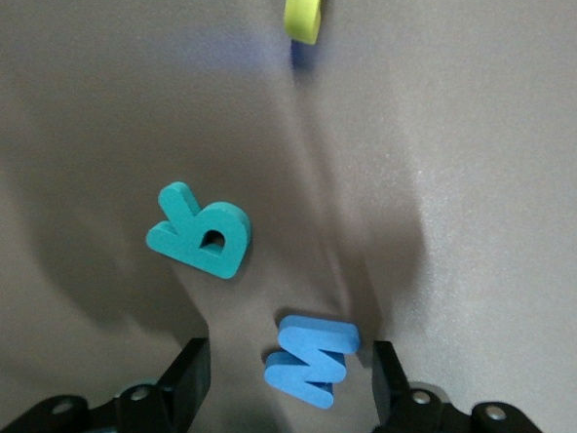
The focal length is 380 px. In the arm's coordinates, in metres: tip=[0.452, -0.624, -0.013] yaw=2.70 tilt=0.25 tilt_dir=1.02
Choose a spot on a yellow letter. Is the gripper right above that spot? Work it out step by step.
Yellow letter: pixel (303, 12)
Where the gripper would land: (291, 367)
Gap right in the image ~ 0.011 m
Gap up in the image ~ 0.133 m
Image right, in the arm's axes = (cos(yaw), sin(yaw)) = (cos(2.70), sin(2.70)) = (-0.904, 0.427)
Image up, in the arm's axes = (-sin(yaw), cos(yaw)) = (-0.427, -0.904)
Move = gap right * image right + gap up * image up = 0.011 * (-0.904, 0.427) + 0.133 * (-0.427, -0.904) = (-0.067, -0.116) m
New position = tip + move = (0.452, -0.624) + (-0.067, -0.116) = (0.385, -0.740) m
Distance to move = sqrt((-0.067)**2 + (-0.116)**2) = 0.134 m
Lined up (within 0.02 m)? 0.134 >= 0.02, so no
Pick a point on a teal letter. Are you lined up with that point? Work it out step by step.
Teal letter: pixel (202, 231)
Where the gripper would land: (291, 367)
Gap right in the image ~ -0.027 m
Gap up in the image ~ 0.068 m
Image right, in the arm's axes = (cos(yaw), sin(yaw)) = (cos(2.70), sin(2.70)) = (-0.904, 0.427)
Image up, in the arm's axes = (-sin(yaw), cos(yaw)) = (-0.427, -0.904)
Move = gap right * image right + gap up * image up = -0.027 * (-0.904, 0.427) + 0.068 * (-0.427, -0.904) = (-0.005, -0.073) m
New position = tip + move = (0.452, -0.624) + (-0.005, -0.073) = (0.447, -0.697) m
Distance to move = sqrt((-0.005)**2 + (-0.073)**2) = 0.073 m
Lined up (within 0.02 m)? 0.073 >= 0.02, so no
